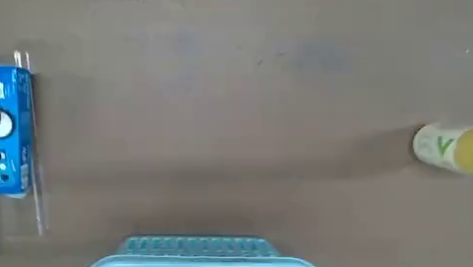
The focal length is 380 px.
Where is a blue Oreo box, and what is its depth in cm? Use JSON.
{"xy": [2, 88], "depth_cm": 50.9}
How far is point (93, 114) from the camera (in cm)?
60.2
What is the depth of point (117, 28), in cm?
57.8
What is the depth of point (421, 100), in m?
0.61
